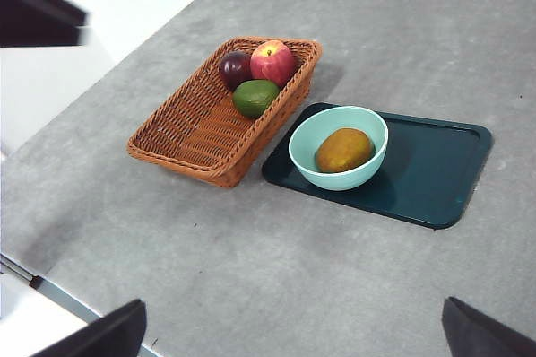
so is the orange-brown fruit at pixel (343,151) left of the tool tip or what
no
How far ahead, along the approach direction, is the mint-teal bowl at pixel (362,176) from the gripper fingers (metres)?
0.329 metres
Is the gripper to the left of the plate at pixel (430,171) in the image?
yes
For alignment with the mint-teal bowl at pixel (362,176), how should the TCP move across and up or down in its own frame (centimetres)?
right 7.6 centimetres and down 5.1 centimetres
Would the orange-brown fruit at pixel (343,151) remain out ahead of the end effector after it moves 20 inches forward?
no
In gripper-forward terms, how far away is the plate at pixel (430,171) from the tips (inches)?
14.5 inches
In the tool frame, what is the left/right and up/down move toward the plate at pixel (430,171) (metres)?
right 0.165 metres and down 0.057 metres
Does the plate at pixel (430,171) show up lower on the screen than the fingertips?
no
